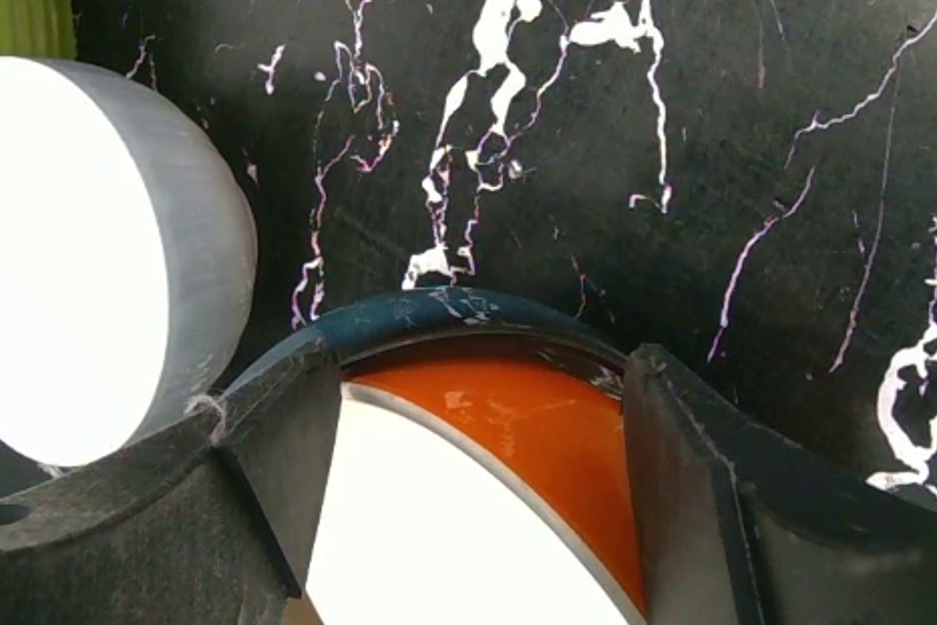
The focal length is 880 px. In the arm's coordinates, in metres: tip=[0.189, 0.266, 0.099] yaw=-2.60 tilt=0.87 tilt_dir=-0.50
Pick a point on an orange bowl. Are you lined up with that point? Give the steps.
Orange bowl: pixel (531, 431)
Spot straight below the gripper: (512, 345)
Offset right in the image ≈ 0.011 m
Offset up in the image ≈ -0.010 m
Image right, in the arm's axes = (cos(yaw), sin(yaw)) = (cos(-2.60), sin(-2.60)) = (-0.857, -0.516)
Image up, in the arm's axes = (-sin(yaw), cos(yaw)) = (0.516, -0.857)
Move = offset right × image right + offset up × image up = 0.011 × (-0.857, -0.516) + (-0.010) × (0.516, -0.857) = (-0.015, 0.003) m
Goal = tip + move = (0.189, 0.266) + (-0.015, 0.003) = (0.174, 0.269) m
Distance to move = √((-0.015)² + 0.003²) = 0.015 m
Lined up (within 0.02 m)? 0.015 < 0.02, so yes
